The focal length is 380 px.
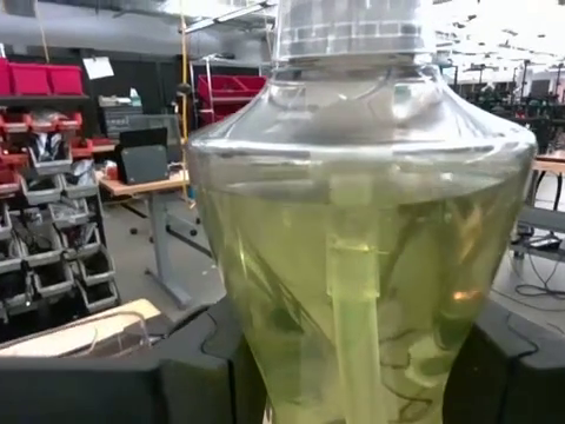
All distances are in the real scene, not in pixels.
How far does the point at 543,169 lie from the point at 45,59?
4727mm

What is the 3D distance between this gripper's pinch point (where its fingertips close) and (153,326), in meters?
0.525

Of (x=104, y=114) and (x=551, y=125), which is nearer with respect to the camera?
(x=551, y=125)

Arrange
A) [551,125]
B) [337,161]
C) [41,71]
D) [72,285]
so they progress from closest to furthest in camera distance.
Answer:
[337,161] < [41,71] < [72,285] < [551,125]

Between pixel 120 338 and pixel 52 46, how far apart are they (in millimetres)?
4670

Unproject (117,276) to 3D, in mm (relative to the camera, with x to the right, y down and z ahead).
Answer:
(-1216, 475, 2854)

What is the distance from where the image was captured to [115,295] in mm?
2201

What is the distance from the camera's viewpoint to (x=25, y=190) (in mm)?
1780

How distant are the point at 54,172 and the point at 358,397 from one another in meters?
2.067

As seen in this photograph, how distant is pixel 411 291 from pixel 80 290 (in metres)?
2.303

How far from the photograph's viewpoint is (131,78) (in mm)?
4568

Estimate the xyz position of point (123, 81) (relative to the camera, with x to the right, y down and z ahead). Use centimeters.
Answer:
(-186.2, -152.6, 453.4)

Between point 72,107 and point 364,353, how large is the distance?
2.135 m

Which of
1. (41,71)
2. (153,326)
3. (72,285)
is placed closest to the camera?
(153,326)

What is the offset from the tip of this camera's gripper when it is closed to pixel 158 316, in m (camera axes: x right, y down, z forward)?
(-0.211, 0.145, 0.497)

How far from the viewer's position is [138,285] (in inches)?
105.78

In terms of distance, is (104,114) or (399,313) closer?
(399,313)

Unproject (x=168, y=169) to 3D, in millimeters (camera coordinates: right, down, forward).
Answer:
(-665, -253, 2274)

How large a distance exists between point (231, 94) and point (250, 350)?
533.0cm

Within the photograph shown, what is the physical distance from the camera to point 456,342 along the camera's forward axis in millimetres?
70

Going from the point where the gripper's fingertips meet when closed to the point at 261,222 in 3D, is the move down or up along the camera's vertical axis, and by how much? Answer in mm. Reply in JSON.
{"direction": "up", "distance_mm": 18}

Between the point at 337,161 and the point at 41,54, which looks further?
the point at 41,54

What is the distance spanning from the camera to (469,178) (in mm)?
54

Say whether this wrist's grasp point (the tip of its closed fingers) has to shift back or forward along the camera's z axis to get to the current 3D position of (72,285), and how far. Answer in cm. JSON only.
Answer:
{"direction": "forward", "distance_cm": 189.7}

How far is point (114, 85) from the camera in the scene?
449.6cm

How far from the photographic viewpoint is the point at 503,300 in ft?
7.294

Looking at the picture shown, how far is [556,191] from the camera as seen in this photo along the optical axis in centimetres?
261.9
